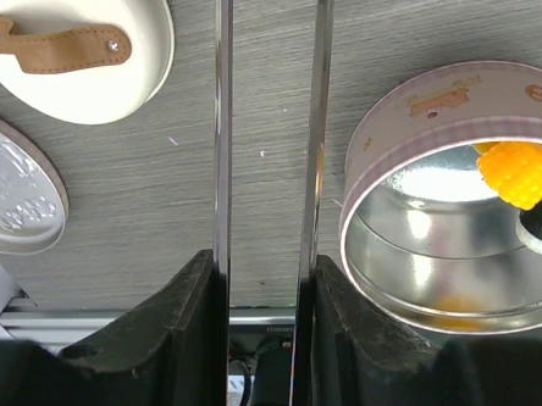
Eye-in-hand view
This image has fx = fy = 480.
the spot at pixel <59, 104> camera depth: 26.3 cm
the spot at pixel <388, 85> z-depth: 24.9 cm
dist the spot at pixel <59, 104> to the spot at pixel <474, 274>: 26.4 cm
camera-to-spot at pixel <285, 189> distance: 30.8 cm
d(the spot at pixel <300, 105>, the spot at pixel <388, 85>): 4.8 cm
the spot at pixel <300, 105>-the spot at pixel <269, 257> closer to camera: The spot at pixel <300, 105>
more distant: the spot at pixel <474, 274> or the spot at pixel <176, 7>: The spot at pixel <474, 274>
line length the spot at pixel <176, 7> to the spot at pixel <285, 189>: 12.6 cm
